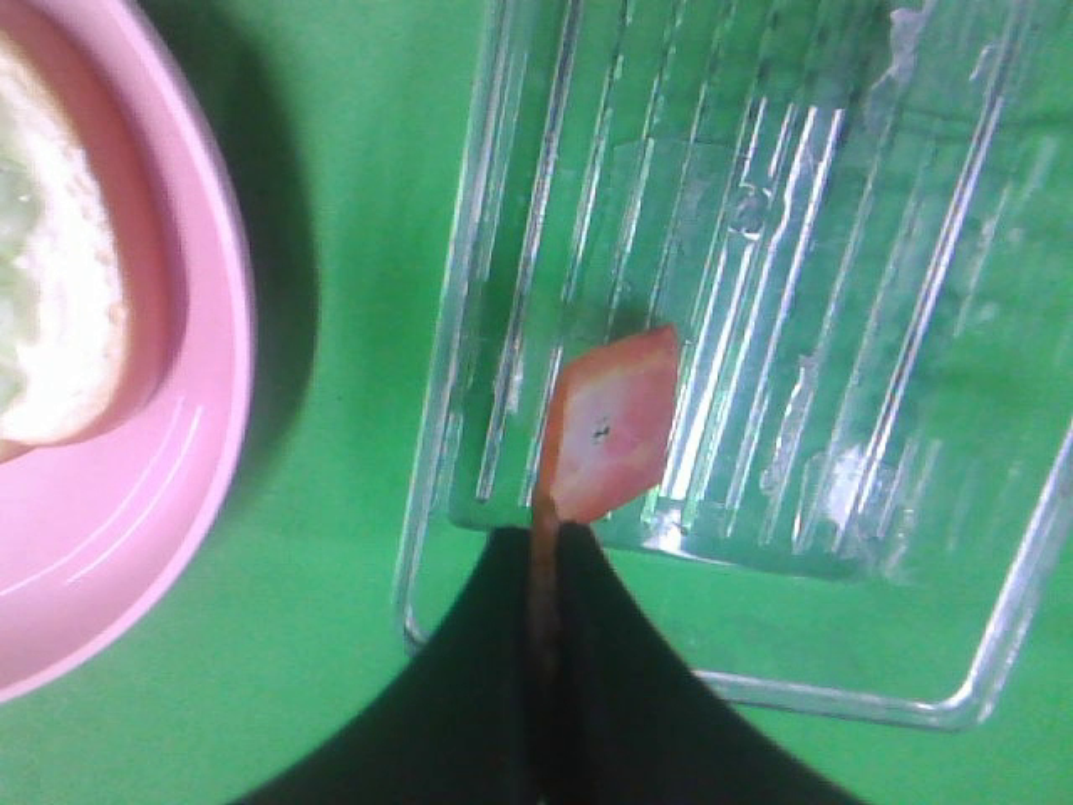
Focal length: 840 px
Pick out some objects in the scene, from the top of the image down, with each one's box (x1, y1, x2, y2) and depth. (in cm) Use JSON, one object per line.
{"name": "pink plate", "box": [0, 0, 253, 701], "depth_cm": 20.5}
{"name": "clear plastic tray", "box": [397, 0, 1073, 728], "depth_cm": 19.9}

